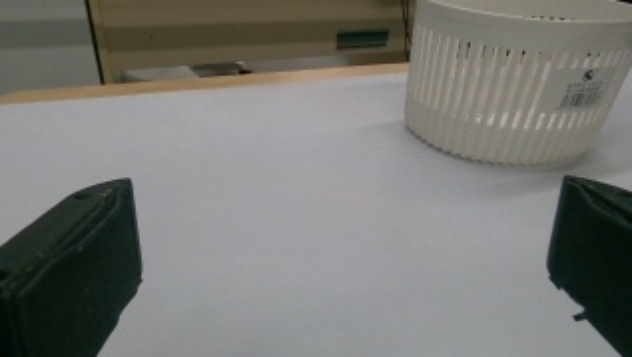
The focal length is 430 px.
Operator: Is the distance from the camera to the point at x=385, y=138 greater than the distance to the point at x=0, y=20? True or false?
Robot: False
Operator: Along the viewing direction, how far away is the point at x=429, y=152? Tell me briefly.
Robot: From the lens, the point at x=429, y=152 is about 32.3 centimeters away.
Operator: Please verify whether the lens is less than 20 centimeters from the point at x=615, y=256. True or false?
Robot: True
